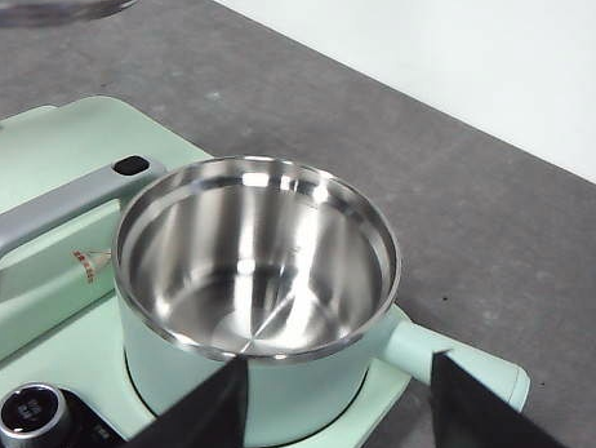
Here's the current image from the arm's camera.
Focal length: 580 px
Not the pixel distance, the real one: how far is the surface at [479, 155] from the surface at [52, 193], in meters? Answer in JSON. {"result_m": 0.491}
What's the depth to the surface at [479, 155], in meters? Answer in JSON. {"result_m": 0.683}
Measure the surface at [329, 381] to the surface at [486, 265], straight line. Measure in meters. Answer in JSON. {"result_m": 0.294}
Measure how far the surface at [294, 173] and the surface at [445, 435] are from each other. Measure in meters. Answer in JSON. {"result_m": 0.278}
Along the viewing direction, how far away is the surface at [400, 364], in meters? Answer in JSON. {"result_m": 0.316}
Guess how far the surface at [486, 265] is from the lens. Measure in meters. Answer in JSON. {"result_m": 0.541}
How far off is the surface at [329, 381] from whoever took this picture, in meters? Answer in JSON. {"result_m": 0.300}
